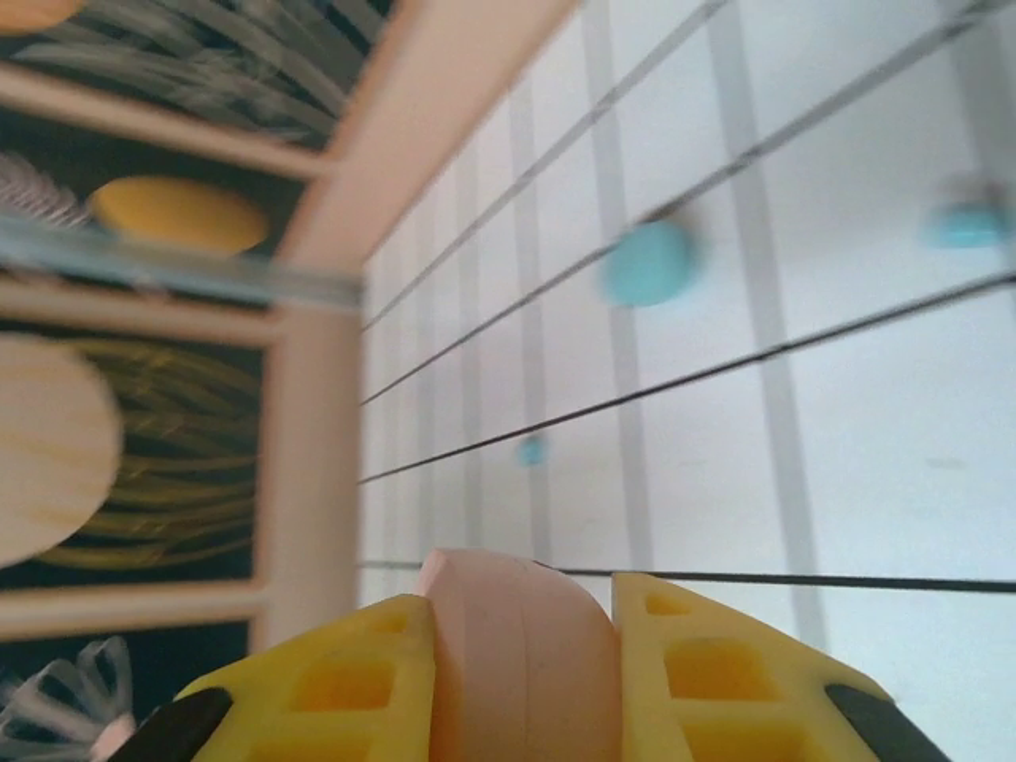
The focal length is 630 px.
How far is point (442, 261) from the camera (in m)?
0.633
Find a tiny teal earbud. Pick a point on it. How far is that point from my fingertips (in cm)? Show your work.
Where the fingertips would meet: at (521, 619), depth ≈ 9.3 cm
Tiny teal earbud: at (651, 265), depth ≈ 33.0 cm
Ahead = object depth − fingertip depth = 33.0 − 9.3 = 23.7 cm
Right of the fingertips ≈ 7.4 cm
Down from the fingertips ≈ -9.8 cm
Straight-line distance = √(ahead² + right² + down²) = √(23.7² + 7.4² + (-9.8)²) = 26.7 cm
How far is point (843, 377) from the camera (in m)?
0.257
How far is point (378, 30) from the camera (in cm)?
48.7
